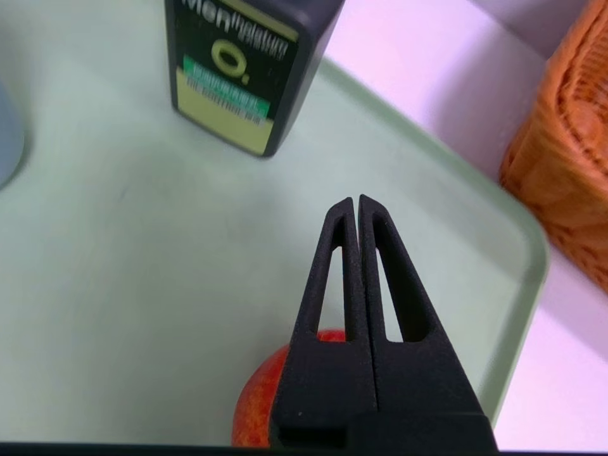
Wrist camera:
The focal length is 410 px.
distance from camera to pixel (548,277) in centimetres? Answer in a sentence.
From where the picture was taken, pixel (548,277) is about 26 cm away.
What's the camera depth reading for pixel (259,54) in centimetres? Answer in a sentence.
The estimated depth of pixel (259,54) from the camera is 16 cm.
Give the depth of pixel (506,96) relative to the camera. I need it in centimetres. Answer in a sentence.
The estimated depth of pixel (506,96) from the camera is 31 cm.
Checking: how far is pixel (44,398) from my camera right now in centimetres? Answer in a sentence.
The depth of pixel (44,398) is 17 cm.
